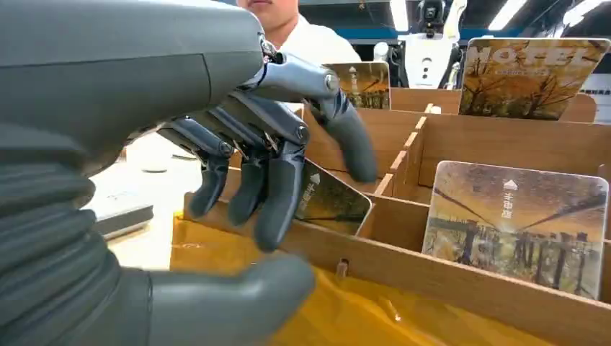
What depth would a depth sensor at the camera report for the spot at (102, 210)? About 249 mm.
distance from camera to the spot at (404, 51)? About 1860 mm.
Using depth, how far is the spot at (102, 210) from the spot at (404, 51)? About 1939 mm.
